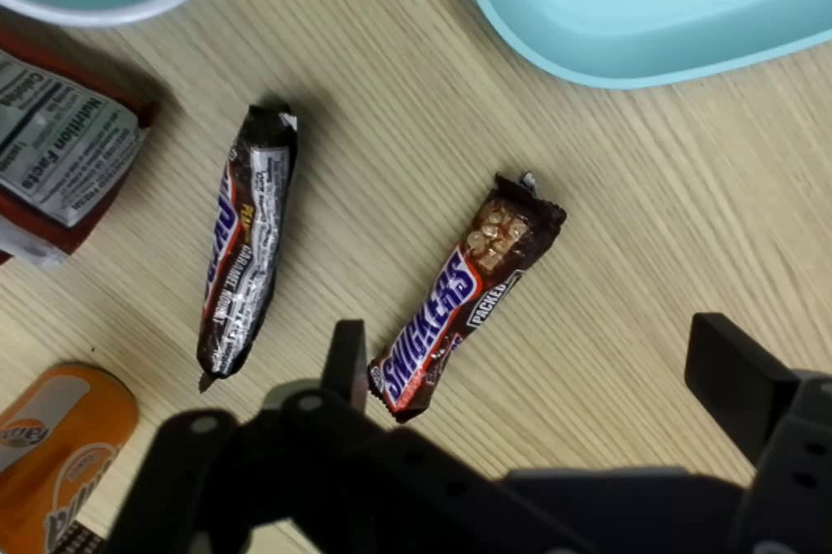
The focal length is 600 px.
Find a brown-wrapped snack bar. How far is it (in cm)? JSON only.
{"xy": [509, 236], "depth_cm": 25.0}
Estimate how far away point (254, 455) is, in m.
0.10
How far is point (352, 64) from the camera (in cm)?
24.7
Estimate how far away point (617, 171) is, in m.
0.26
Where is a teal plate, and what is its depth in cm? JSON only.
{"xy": [618, 35], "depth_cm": 23.5}
